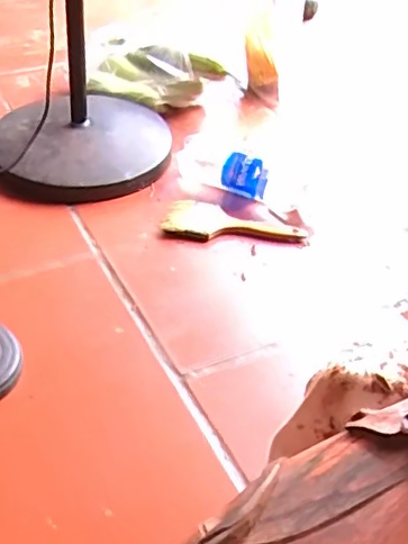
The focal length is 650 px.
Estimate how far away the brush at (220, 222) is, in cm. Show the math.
Edges: (165, 213), (302, 242)
True size across the line of sight ≈ 17.9 cm
Apparent size = √((302 - 165)² + (242 - 213)²) = 140 px
Depth = focal length × true size / apparent size = 650 × 17.9 / 140 = 83.1 cm
